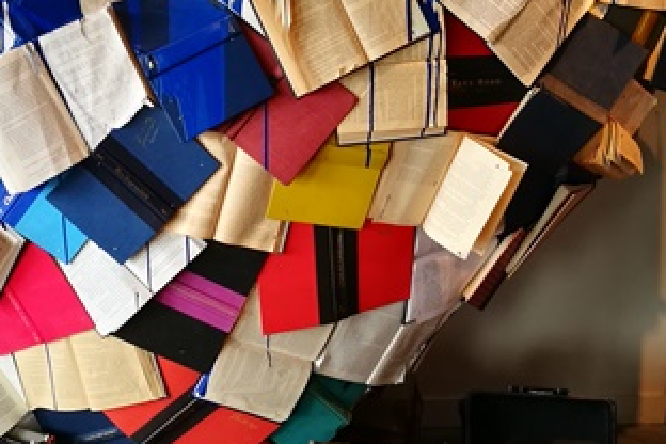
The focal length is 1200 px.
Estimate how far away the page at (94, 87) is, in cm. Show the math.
Edges: (71, 22), (123, 127)
Actual span ≈ 22.6 cm
Span in pixels = √((123 − 71)² + (127 − 22)²) = 117 px
Distance = focal length × actual span ÷ span in pixels = 1200 × 22.6 ÷ 117 = 231.8 cm
